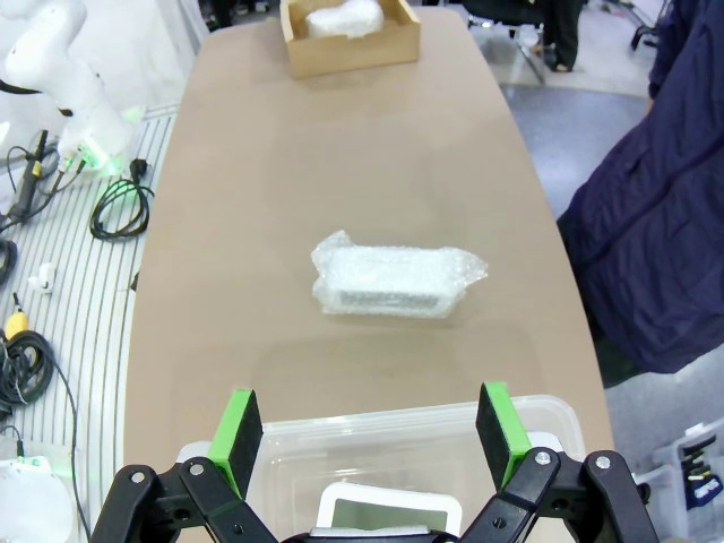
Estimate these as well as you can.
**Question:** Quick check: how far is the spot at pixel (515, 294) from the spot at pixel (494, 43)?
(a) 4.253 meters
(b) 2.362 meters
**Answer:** (b)

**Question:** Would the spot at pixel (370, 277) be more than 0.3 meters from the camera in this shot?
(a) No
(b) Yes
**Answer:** (b)

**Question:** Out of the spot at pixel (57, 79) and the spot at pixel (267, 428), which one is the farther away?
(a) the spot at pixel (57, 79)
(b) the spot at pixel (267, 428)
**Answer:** (a)

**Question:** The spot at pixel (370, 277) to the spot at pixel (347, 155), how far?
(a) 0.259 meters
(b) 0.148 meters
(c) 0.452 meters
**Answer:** (a)

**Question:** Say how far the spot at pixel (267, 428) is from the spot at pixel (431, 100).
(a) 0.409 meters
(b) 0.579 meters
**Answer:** (b)

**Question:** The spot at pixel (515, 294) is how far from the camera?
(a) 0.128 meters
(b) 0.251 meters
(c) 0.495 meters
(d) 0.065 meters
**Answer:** (c)

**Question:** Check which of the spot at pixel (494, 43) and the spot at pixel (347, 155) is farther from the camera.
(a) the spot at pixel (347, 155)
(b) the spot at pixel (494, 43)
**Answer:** (b)

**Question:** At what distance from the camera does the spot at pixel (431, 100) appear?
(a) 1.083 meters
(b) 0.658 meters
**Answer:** (b)

